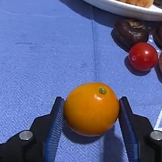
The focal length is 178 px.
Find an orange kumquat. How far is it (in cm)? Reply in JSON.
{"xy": [91, 108], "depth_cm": 10.3}
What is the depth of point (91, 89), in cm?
10.9
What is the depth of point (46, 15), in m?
0.23
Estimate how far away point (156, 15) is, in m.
0.21
